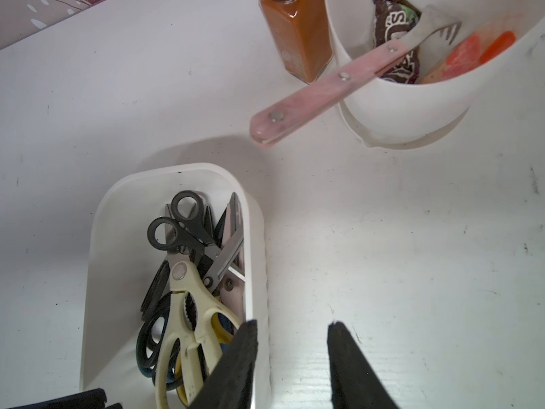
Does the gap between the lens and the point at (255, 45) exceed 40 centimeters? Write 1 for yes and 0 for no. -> 0
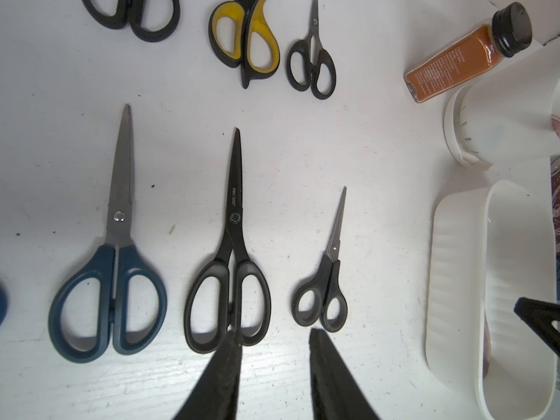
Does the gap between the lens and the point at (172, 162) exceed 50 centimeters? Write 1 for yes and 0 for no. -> 0
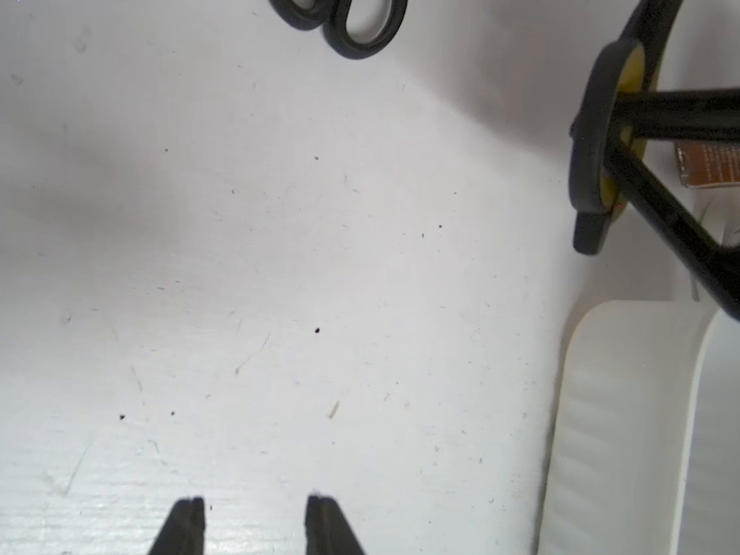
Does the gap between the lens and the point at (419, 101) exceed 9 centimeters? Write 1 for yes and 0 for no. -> 1
